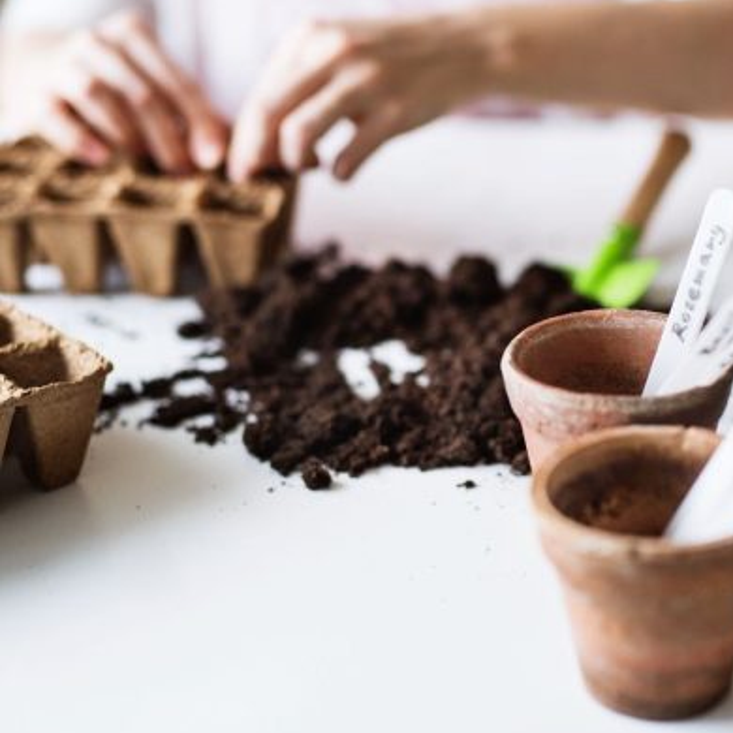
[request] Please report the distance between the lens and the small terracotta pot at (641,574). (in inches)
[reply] About 25.4 inches.
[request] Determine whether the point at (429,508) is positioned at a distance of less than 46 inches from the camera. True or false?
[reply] true
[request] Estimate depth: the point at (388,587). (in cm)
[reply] Its depth is about 75.2 centimeters.
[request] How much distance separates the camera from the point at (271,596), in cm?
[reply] About 74.9 centimeters from the camera.
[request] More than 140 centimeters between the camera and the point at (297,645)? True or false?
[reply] false
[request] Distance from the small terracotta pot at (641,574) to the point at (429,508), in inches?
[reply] Straight line: 6.6 inches.
